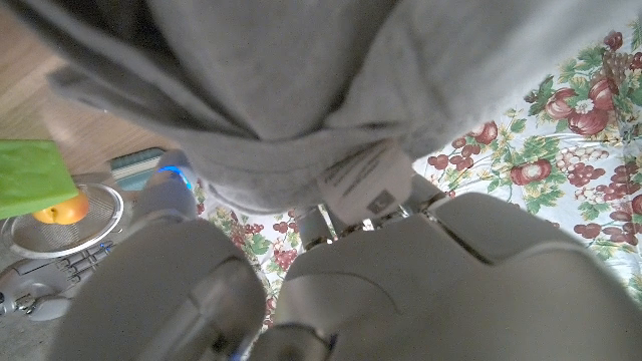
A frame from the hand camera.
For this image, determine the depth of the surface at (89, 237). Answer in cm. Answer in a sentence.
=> In camera coordinates, the surface at (89, 237) has a depth of 37.9 cm.
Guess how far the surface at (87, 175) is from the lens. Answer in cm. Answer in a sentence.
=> From the viewpoint of this photo, the surface at (87, 175) is 33.6 cm away.
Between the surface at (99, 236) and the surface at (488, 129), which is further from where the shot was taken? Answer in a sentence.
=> Comparing how far the surface at (488, 129) and the surface at (99, 236) are from the camera, the farther is the surface at (488, 129).
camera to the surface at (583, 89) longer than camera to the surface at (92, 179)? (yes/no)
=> Yes
